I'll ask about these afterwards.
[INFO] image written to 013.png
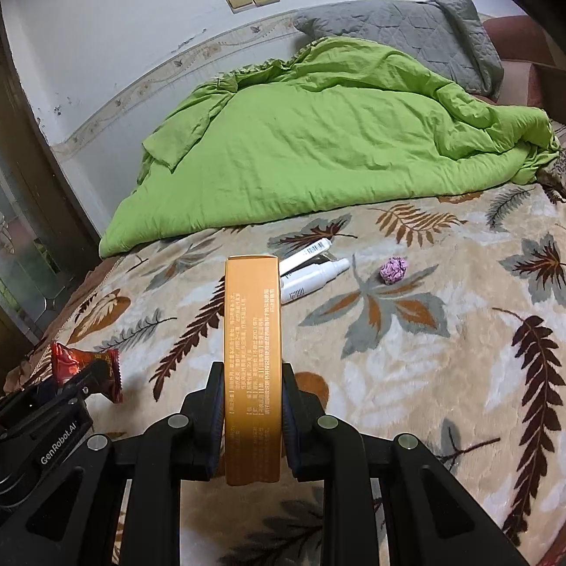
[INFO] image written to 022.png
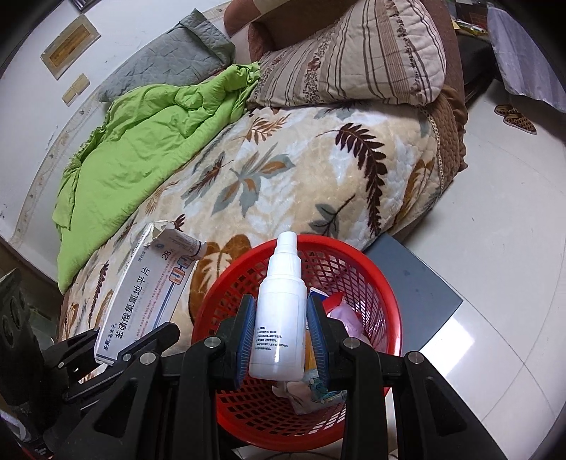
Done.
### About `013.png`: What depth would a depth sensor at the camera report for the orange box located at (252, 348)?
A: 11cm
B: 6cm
A

